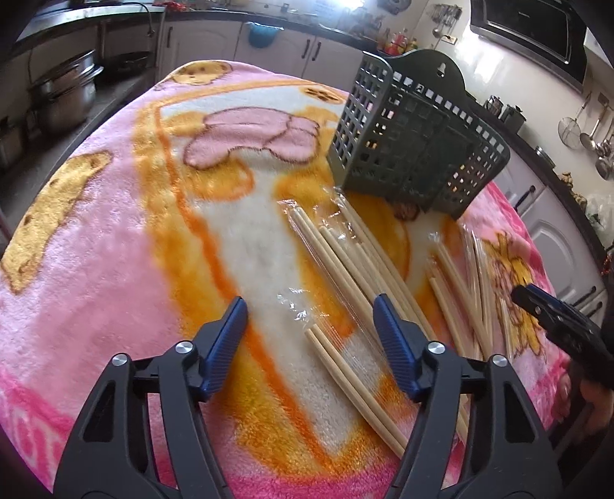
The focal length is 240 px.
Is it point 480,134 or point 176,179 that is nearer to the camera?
point 176,179

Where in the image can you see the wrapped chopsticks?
[345,265]

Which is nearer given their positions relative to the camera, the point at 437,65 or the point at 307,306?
the point at 307,306

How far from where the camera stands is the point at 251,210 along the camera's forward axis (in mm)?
165

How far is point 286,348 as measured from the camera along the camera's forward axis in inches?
4.49

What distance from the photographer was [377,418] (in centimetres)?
9.6

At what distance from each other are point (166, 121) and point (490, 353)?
0.40m

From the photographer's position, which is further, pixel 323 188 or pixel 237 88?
pixel 237 88

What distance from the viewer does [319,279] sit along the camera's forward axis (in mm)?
146

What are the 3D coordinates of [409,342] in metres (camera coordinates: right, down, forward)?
(0.040, 0.038, 0.080)

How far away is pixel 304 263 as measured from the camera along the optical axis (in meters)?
0.15

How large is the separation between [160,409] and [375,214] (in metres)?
0.21

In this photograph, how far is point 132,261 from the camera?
0.372 ft

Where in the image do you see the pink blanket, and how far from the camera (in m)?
(115, 238), 0.117 m

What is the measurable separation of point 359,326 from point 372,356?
2.0 centimetres

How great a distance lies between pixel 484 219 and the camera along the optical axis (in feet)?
0.97

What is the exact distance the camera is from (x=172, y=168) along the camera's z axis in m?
0.17

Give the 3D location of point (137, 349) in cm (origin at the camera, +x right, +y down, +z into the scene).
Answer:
(-8.4, 5.2, 8.7)

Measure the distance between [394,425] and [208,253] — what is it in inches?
5.81
